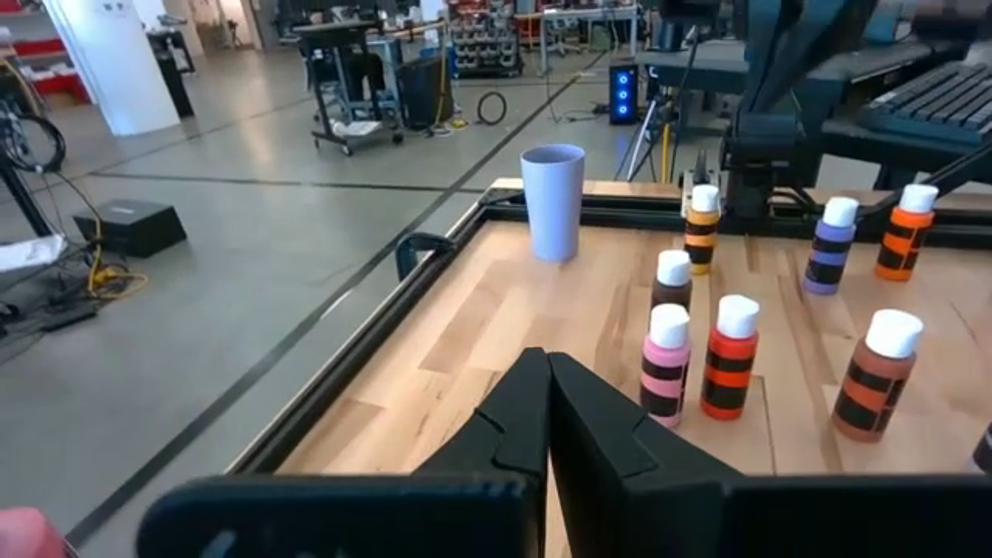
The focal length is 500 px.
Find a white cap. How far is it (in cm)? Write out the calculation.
Location: (896, 326)
Edge pixels: (886, 357), (901, 312)
Size in the image = √((901 − 886)² + (357 − 312)²) = 47 px
True size ≈ 3.2 cm
Distance = focal length × true size ÷ size in the image = 500 × 3.2 ÷ 47 = 34.0 cm
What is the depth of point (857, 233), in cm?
61.1
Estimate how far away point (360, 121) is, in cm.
437.0
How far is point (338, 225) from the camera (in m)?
2.933
